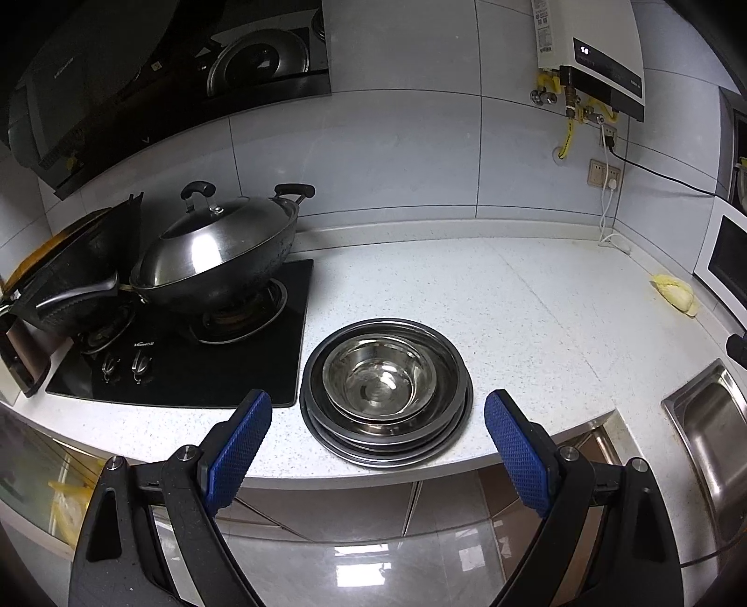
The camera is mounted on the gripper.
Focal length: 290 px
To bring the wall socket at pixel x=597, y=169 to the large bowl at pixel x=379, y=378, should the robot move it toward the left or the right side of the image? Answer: Left.
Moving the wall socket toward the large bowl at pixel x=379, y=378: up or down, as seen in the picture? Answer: Down.
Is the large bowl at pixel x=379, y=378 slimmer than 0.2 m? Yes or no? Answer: Yes.
